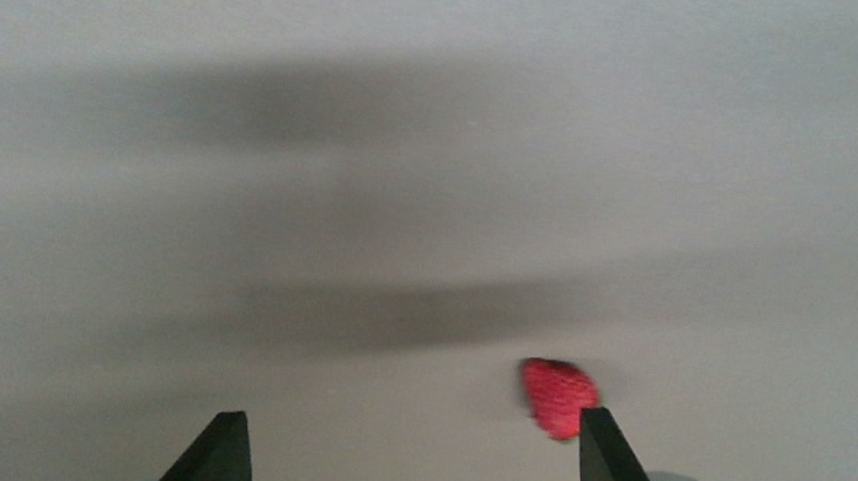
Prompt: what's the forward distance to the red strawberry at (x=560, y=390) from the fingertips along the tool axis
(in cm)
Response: 8.1 cm

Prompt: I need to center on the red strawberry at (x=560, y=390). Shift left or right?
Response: right

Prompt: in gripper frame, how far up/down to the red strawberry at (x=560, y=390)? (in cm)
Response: 2.6 cm down

